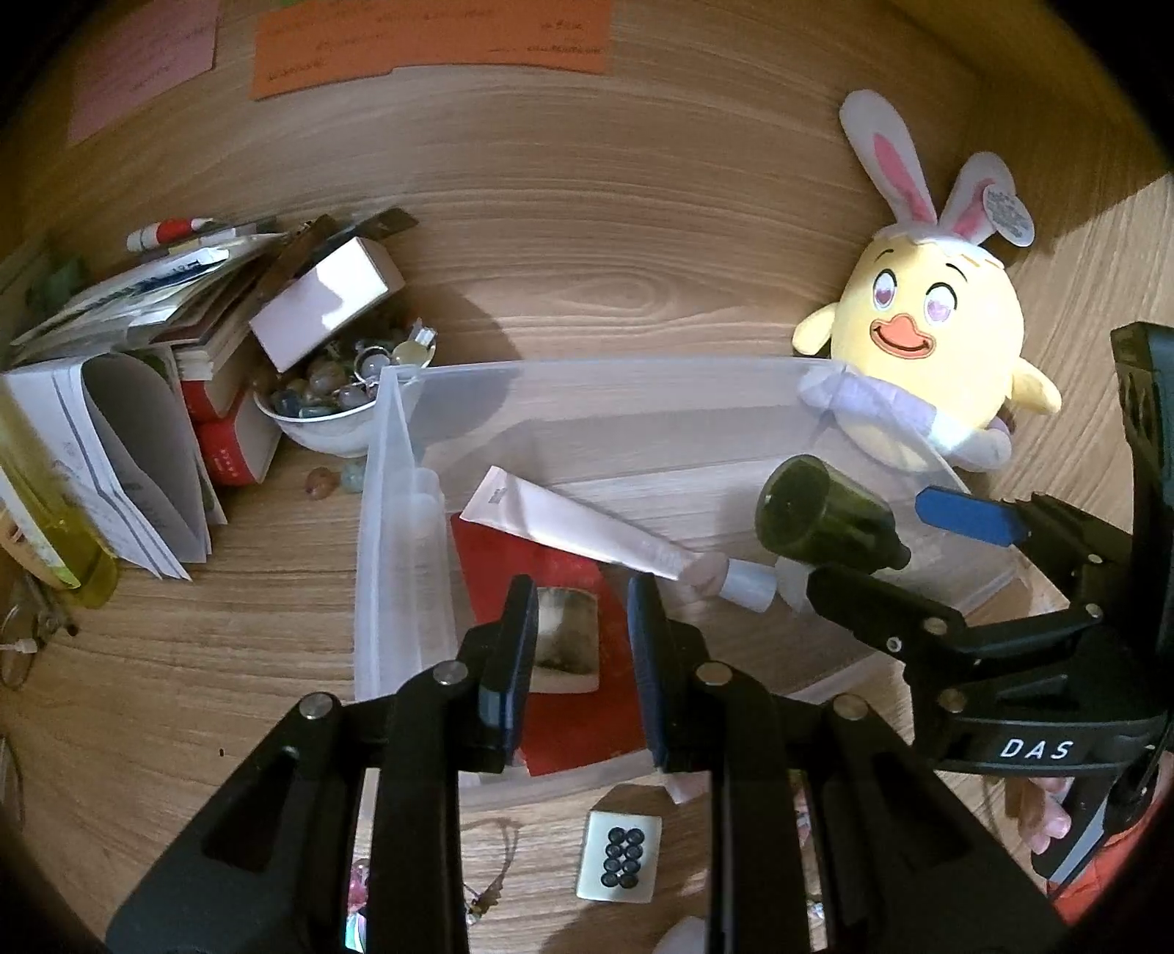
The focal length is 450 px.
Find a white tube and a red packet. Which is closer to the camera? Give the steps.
White tube: pixel (511, 505), depth ≈ 20.2 cm
Red packet: pixel (593, 726), depth ≈ 12.7 cm
Comparison: 12.7 < 20.2
Answer: red packet
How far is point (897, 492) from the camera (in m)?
0.209
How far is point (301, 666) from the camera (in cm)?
15.2
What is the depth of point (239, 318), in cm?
16.5
